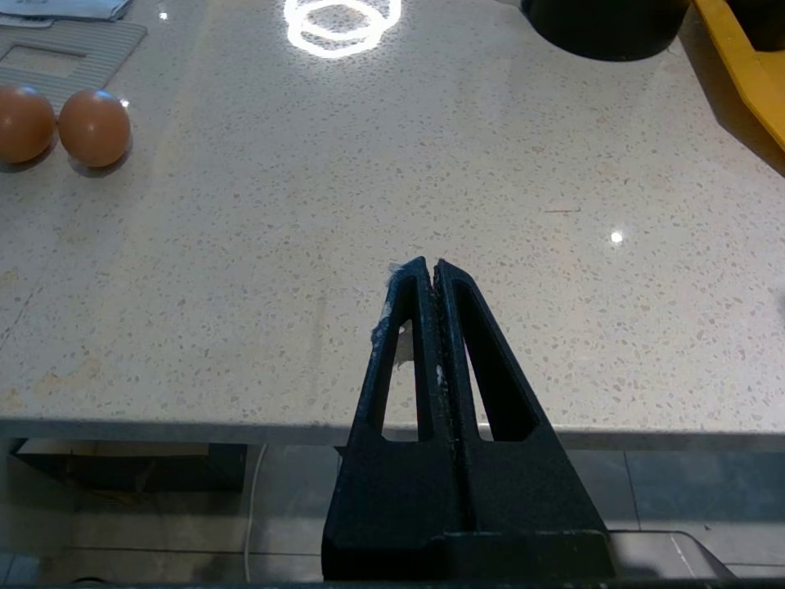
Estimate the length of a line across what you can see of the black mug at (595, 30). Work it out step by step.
True size ≈ 11.5 cm
Edge pixels: (536, 30), (677, 30)
Apparent size = 677 - 536 = 141 px
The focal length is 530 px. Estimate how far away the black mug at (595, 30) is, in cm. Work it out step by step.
Depth = focal length × true size / apparent size = 530 × 11.5 / 141 = 43.2 cm
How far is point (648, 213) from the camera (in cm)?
36.0
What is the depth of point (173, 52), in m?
0.451
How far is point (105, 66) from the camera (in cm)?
43.7
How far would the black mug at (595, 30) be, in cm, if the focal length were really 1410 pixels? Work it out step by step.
Depth = focal length × true size / apparent size = 1410 × 11.5 / 141 = 115.0 cm
